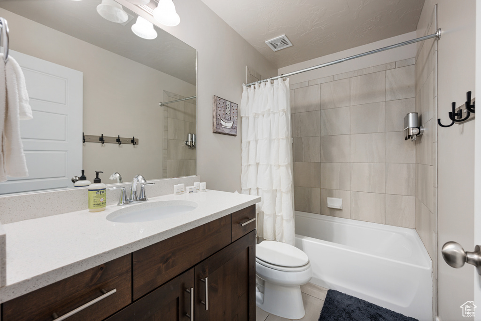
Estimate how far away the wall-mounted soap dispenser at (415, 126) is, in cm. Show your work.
Opposite edges: (413, 112), (413, 140)
Real size ≈ 24.4 cm
Size in the image = 140 - 112 = 28 px
Focal length ≈ 200 px
Depth = focal length * real size / size in the image = 200 * 24.4 / 28 = 174.3 cm
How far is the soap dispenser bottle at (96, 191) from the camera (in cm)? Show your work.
Opposite edges: (97, 171), (97, 211)
Real size ≈ 19.0 cm
Size in the image = 211 - 171 = 40 px
Depth = focal length * real size / size in the image = 200 * 19.0 / 40 = 95.0 cm
